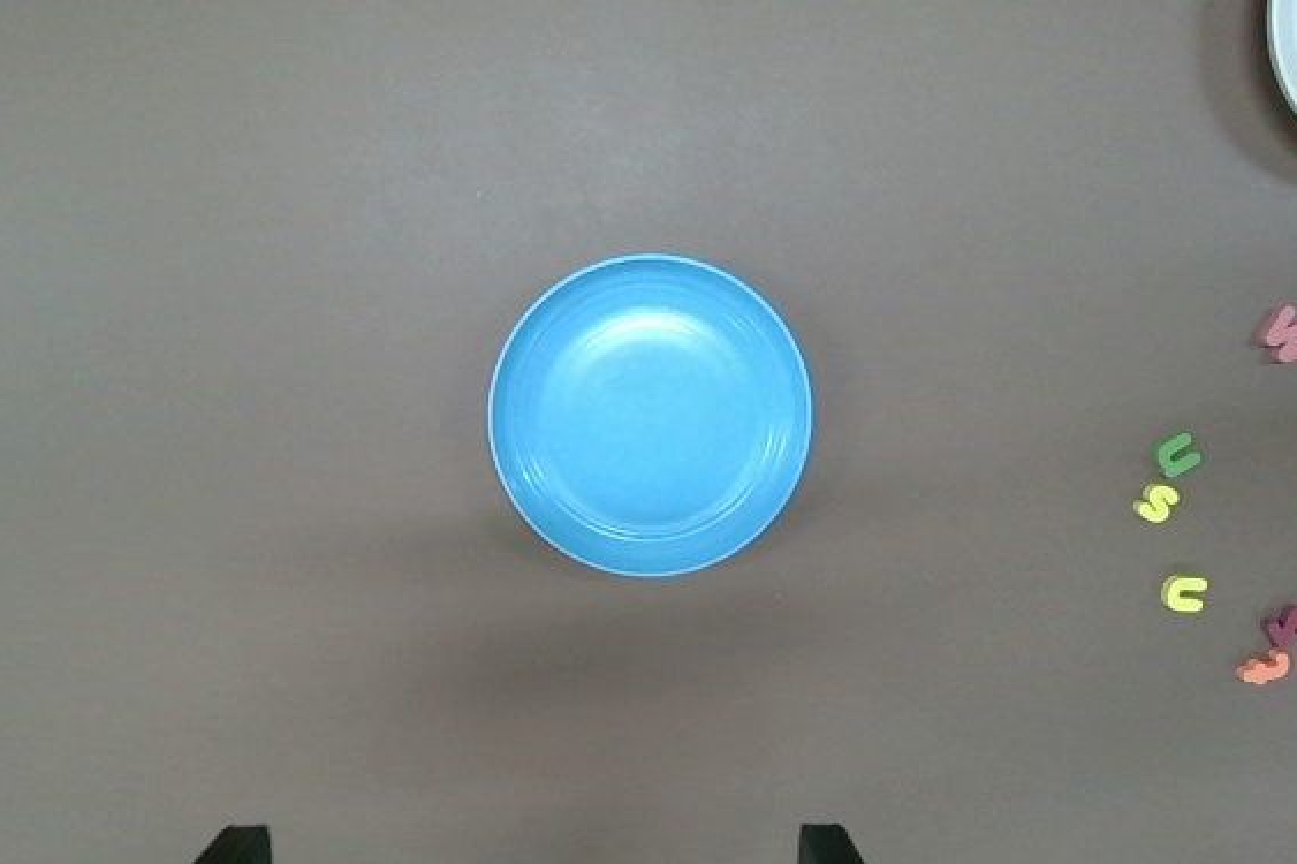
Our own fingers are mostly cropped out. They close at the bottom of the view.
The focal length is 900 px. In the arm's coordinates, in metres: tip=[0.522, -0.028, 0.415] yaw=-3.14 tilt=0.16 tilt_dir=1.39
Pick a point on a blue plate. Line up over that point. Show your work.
Blue plate: pixel (650, 399)
Spot straight below the gripper: (597, 445)
Gap right in the picture ~ 0.034 m
Gap up in the picture ~ 0.029 m
Picture right, in the arm's axes = (cos(yaw), sin(yaw)) = (cos(-3.14), sin(-3.14)) = (-1.000, -0.002)
Picture up, in the arm's axes = (-sin(yaw), cos(yaw)) = (0.002, -1.000)
Move = gap right * picture right + gap up * picture up = 0.034 * (-1.000, -0.002) + 0.029 * (0.002, -1.000) = (-0.034, -0.029) m
Target = tip + move = (0.522, -0.028) + (-0.034, -0.029) = (0.488, -0.057) m
Distance to move = sqrt((-0.034)**2 + (-0.029)**2) = 0.045 m
Lined up before moving (within 0.02 m)? 0.045 >= 0.02, so no
